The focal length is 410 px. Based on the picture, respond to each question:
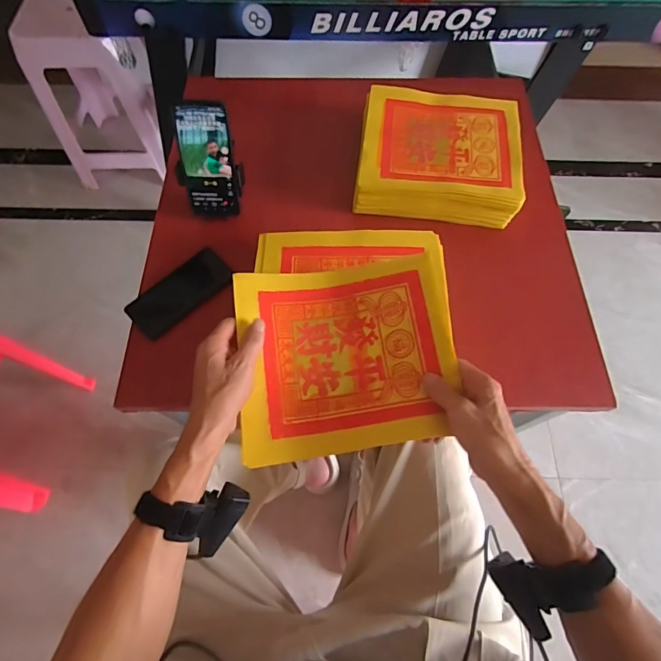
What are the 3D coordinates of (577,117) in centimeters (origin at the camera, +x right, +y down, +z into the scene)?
(96.8, -83.3, 159.2)

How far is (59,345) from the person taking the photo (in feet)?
3.798

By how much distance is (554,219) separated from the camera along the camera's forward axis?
2.259 feet

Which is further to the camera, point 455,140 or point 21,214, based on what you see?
point 21,214

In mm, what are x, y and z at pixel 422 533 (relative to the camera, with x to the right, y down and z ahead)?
(119, 263, 526)

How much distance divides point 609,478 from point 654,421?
22.5 cm

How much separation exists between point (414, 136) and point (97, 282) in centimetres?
107.2

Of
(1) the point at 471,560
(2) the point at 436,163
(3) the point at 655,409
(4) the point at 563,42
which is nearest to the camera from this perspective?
(1) the point at 471,560

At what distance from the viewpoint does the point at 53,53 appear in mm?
1078

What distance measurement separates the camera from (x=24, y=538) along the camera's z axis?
0.969 meters

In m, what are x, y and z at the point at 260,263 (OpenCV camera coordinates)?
(-0.100, -0.096, 0.581)

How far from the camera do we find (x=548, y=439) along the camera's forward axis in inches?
43.03

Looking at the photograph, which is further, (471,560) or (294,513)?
(294,513)

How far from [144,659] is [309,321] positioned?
1.180 feet

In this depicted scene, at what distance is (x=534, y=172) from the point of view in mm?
730

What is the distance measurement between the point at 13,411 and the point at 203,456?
0.921 meters

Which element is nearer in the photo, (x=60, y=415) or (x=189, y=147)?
(x=189, y=147)

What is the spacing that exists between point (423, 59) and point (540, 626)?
5.453 feet

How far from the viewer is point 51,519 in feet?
3.296

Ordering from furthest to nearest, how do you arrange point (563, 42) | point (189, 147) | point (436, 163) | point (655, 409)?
point (655, 409), point (563, 42), point (436, 163), point (189, 147)

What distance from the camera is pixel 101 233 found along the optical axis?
134.0 centimetres

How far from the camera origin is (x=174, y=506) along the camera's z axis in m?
0.378

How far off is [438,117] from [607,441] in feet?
3.118
